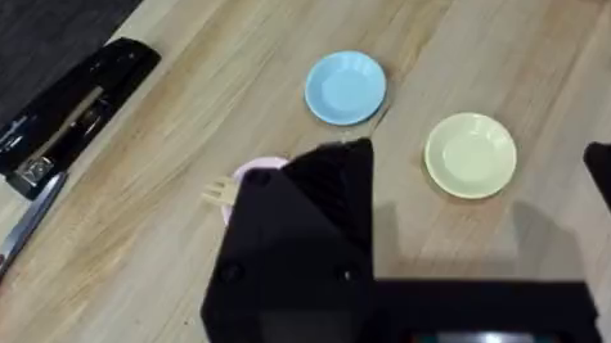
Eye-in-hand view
**will need to grip the black stapler located at (41,140), how wide is it
(Unit: centimetres) A rough figure will do. Answer in a sentence.**
I'd put it at 6 centimetres.

**Is the pale yellow plate located at (471,156) small enough across to fit a 4 centimetres opening?**
no

**I'd like to know the width of the light blue plate located at (345,90). (Unit: centimetres) A rough figure will do. Tell me briefly.**
Around 8 centimetres across.

**How far away from the viewer does the black stapler located at (41,140) sit, in centimetres? A rough figure will do. Answer in a sentence.**
It's about 43 centimetres away.

**Roughly how far is the pale yellow plate located at (471,156) from the light blue plate located at (345,90) in the actual scene, in centimetres? A rough figure will do. Tell me briefly.**
Just about 14 centimetres.

